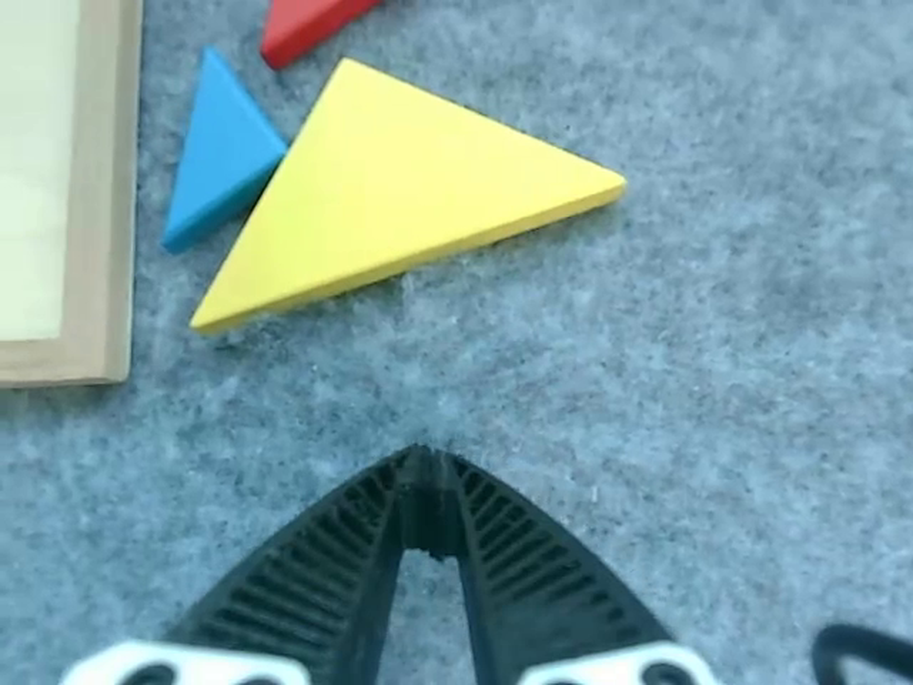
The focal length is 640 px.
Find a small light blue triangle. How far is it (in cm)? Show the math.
Position in the image: (221, 150)
Edges: (183, 147), (273, 168)
Apparent size = sqrt((273 - 183)^2 + (168 - 147)^2) = 92 px
Physical size: about 2.0 cm
Distance from the camera = focal length * physical size / apparent size = 640 * 2.0 / 92 = 13.9 cm
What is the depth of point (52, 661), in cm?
13.4
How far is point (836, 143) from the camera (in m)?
0.136
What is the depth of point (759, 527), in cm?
12.8
